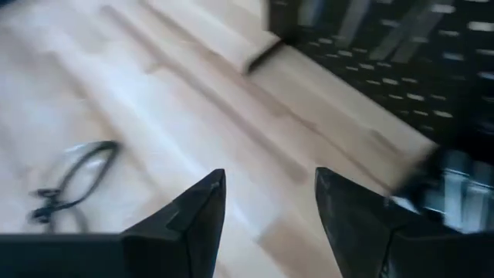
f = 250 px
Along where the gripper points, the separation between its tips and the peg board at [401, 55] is 0.12 meters.
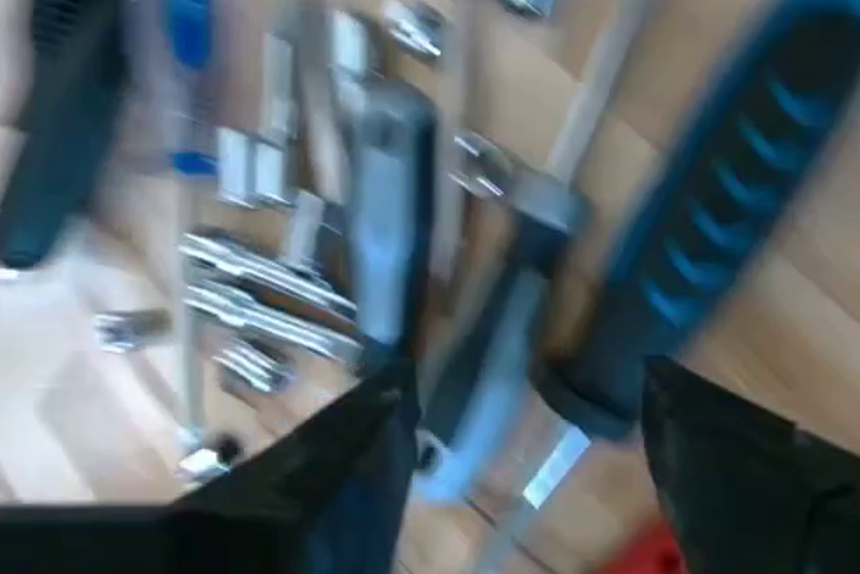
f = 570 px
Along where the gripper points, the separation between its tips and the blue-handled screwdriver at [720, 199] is 0.04 meters.
